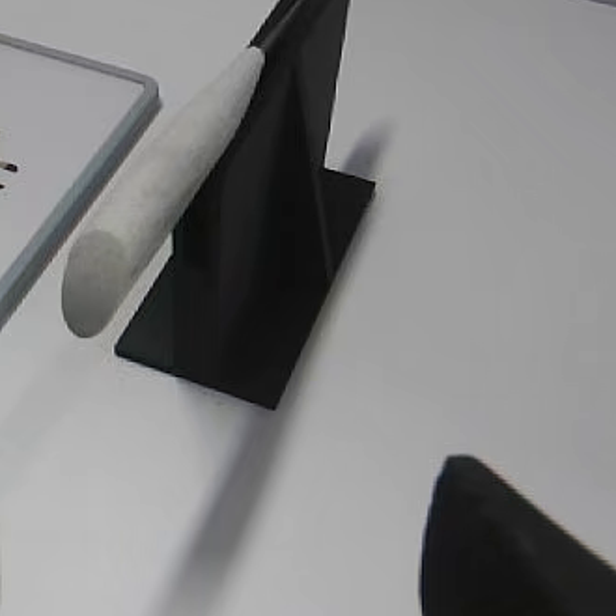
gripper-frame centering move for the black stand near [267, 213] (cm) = 2.7 to the right and 3.5 down
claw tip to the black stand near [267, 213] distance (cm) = 27.5
